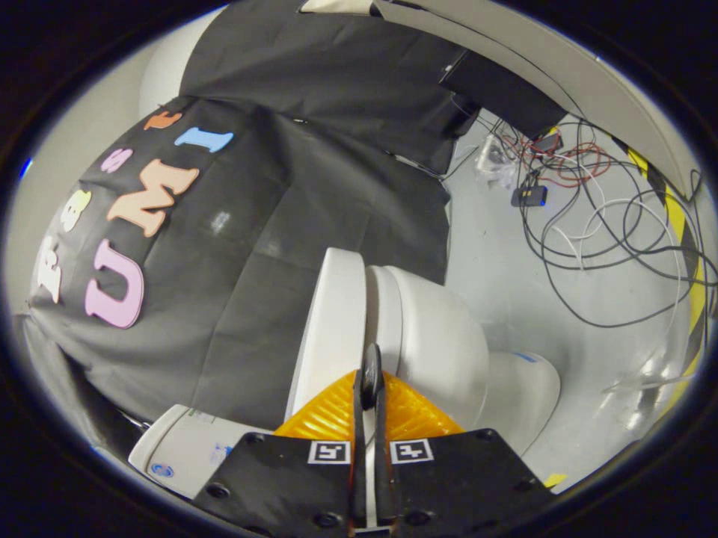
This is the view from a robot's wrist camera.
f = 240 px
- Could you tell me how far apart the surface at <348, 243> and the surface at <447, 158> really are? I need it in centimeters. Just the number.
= 70.6
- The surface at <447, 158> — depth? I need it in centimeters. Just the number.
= 102.0
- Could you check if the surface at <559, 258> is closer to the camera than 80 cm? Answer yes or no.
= Yes.
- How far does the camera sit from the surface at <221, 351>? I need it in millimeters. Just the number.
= 622
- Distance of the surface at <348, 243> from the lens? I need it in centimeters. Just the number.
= 87.9
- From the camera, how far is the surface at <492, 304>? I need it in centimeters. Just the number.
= 56.6
